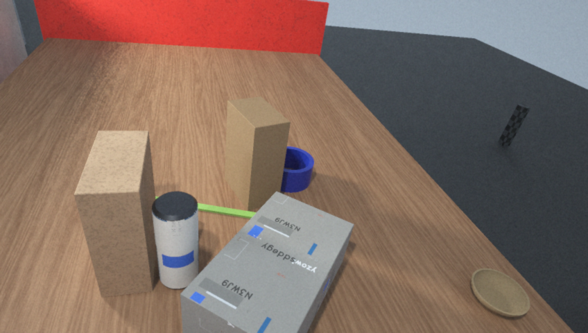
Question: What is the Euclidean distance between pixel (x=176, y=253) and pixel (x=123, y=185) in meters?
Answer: 0.111

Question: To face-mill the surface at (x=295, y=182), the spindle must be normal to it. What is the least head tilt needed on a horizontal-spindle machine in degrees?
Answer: 0

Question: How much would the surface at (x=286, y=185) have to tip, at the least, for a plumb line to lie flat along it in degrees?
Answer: 0

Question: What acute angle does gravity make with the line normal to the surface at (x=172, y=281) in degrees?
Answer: 90

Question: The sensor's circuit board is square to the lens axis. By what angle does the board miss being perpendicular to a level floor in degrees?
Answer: 34

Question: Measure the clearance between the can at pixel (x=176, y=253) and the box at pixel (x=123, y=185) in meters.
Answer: 0.008

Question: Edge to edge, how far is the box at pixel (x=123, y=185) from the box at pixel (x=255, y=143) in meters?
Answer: 0.145

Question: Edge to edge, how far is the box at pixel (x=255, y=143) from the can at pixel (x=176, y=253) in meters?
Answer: 0.142

